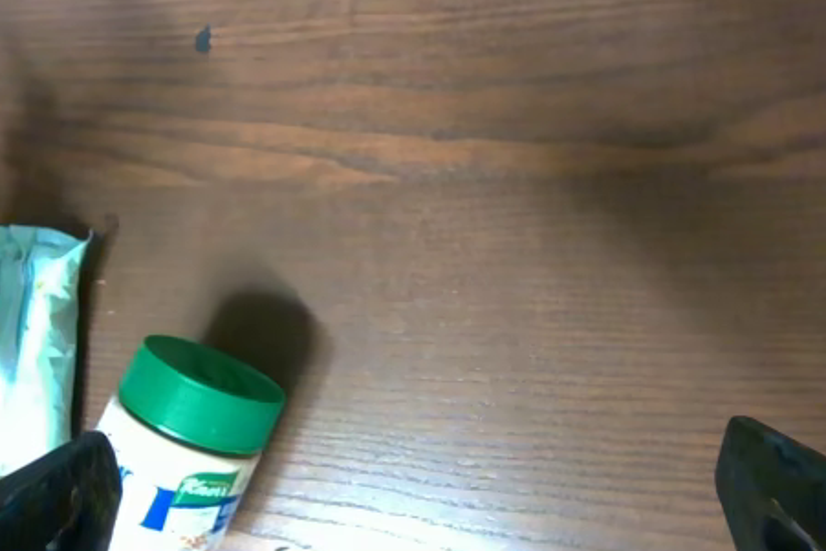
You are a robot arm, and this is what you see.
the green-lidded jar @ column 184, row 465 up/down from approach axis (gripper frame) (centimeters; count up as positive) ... -9.3
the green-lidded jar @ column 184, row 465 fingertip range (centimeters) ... 16.1
